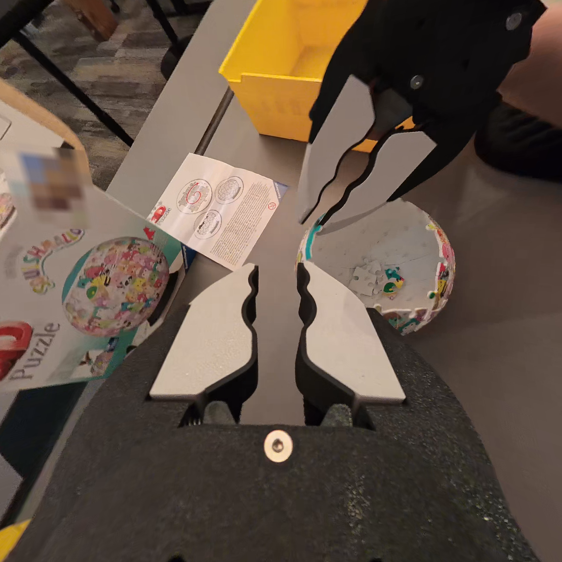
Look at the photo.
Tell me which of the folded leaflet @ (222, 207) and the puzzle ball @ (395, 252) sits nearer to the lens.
the puzzle ball
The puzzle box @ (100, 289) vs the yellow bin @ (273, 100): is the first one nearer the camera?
yes
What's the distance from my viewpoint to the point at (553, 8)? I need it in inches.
6.7 inches
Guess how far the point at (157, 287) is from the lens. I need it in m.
0.310 metres
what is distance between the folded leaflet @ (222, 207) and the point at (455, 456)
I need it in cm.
37.0 centimetres
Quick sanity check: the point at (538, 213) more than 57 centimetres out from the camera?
no
